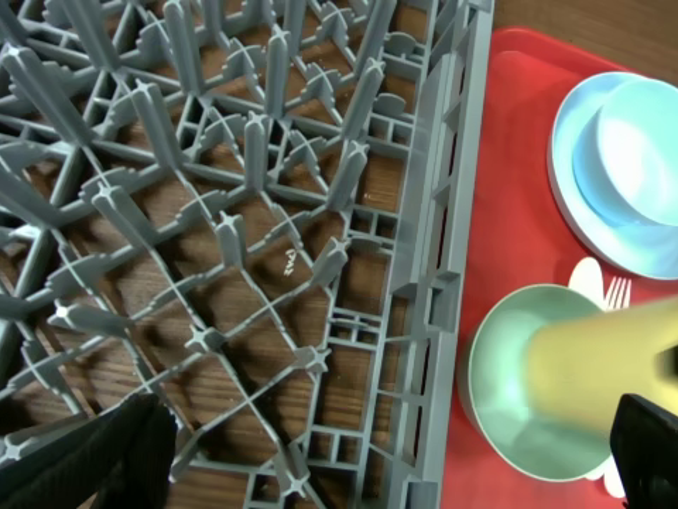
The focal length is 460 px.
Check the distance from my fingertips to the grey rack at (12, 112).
30.3 cm.
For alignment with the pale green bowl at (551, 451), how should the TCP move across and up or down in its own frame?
Go 10.2 cm right and 17.0 cm down.
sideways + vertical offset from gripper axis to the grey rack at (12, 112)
Shift 22.2 cm left and 3.1 cm up.
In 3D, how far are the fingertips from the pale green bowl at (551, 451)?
24.1 cm in a straight line.
